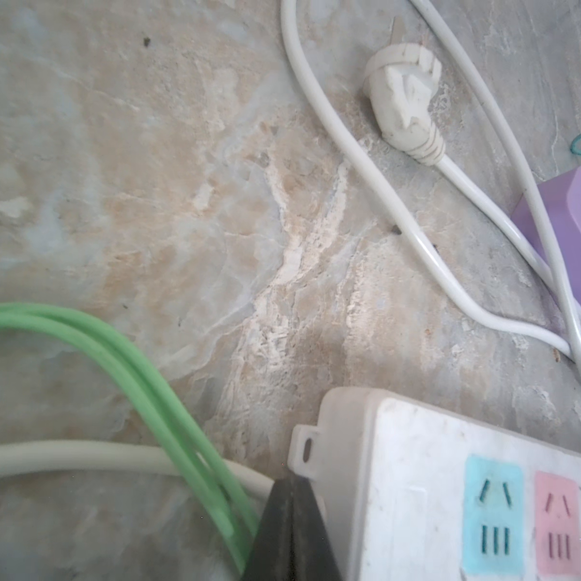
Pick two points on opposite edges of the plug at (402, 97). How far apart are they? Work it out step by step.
True size ≈ 2.9 cm
Opposite edges: (370, 99), (432, 96)
Size in the image = √((432 − 370)² + (99 − 96)²) = 62 px
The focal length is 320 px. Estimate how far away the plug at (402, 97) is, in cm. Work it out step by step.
Depth = focal length × true size ÷ size in the image = 320 × 2.9 ÷ 62 = 15.0 cm
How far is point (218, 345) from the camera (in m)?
0.109
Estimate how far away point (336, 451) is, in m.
0.101
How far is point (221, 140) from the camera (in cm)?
12.3
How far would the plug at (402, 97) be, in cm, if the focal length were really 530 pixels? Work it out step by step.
Depth = focal length × true size ÷ size in the image = 530 × 2.9 ÷ 62 = 24.8 cm
